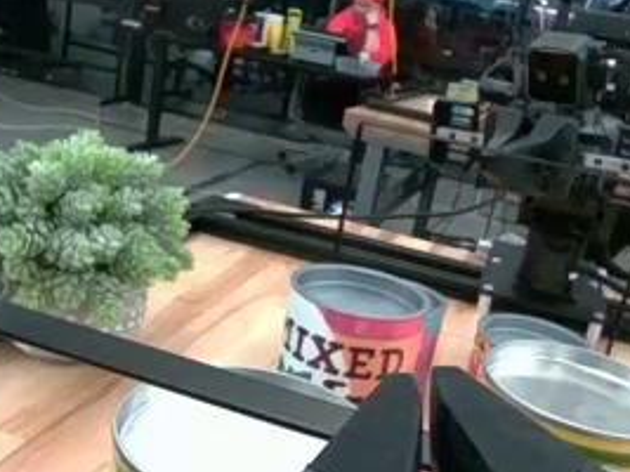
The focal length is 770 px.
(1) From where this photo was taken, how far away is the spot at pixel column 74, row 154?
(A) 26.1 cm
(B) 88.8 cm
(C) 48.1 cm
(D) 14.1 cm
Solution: C
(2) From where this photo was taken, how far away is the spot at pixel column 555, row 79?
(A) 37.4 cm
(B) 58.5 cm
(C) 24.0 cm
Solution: B
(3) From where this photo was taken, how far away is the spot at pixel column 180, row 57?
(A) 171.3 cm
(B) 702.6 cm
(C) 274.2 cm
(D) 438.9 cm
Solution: D
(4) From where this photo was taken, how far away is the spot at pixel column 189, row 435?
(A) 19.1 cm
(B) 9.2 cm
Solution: A
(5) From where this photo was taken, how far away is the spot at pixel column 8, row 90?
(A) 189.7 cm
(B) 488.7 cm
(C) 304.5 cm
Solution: B
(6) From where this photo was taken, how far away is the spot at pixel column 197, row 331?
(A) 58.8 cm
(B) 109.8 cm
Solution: A
